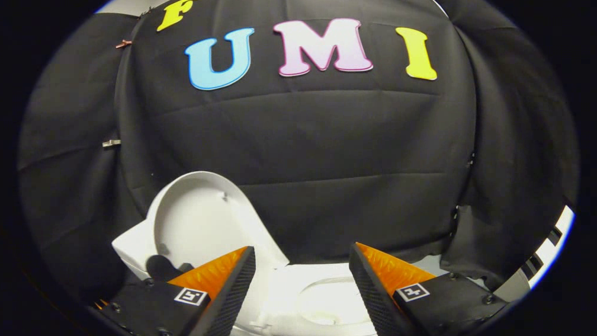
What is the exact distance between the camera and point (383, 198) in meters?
0.776

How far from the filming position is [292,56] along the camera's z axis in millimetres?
604

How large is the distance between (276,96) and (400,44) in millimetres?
596

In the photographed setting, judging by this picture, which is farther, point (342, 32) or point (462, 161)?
point (462, 161)

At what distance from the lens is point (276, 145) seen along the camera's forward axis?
2.399 feet

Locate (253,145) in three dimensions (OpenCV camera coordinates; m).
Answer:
(-0.177, -0.102, 0.737)

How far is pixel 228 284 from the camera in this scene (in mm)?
88

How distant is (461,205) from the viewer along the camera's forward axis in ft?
2.535

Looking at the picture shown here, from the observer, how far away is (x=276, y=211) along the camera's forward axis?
824mm

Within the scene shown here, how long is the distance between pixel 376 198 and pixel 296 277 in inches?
19.92

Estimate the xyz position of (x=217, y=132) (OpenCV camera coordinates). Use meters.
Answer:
(-0.337, -0.168, 0.727)

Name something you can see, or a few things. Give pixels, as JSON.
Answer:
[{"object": "cistern", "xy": [132, 249]}, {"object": "white toilet lid", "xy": [202, 226]}]

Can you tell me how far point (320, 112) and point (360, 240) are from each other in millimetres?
719

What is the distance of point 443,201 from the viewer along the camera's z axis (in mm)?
771

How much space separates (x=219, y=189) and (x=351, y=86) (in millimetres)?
604

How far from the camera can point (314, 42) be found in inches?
22.64

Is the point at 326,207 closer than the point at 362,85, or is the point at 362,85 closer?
the point at 362,85
